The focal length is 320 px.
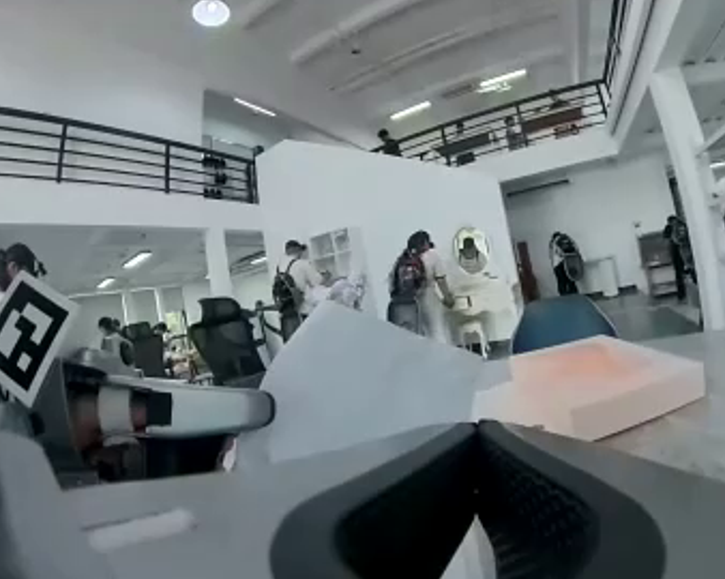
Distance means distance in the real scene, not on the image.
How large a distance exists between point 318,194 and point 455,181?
2184 millimetres

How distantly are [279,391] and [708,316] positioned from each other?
298.7 cm

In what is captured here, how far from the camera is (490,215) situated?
349.1 cm

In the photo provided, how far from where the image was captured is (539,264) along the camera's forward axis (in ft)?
16.647

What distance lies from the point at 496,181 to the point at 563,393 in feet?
11.336

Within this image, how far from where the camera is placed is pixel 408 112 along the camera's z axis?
27.277 ft

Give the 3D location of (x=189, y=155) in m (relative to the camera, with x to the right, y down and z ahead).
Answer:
(-2.983, -2.119, 5.293)

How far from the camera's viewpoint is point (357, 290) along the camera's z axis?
935mm

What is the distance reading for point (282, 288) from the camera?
4.437 metres

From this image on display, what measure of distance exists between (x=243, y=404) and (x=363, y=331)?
0.330ft

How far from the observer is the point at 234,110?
6710 millimetres

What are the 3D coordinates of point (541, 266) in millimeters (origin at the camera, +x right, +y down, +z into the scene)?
(3089, -381, 5058)

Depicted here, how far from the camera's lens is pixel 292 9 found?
16.804 ft

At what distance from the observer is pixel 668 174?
3.546m

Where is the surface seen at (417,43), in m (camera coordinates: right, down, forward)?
(0.842, -5.426, 6.107)

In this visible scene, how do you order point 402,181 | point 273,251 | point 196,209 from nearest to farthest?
point 402,181
point 196,209
point 273,251

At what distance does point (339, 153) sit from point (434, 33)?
12.989ft

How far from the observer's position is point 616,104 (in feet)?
8.898

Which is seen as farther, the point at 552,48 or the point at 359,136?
the point at 359,136

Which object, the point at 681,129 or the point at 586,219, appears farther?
the point at 586,219

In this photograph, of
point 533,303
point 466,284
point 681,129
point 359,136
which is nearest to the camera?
point 533,303

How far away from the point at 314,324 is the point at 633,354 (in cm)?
54.1

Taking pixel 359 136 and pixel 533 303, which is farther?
pixel 359 136
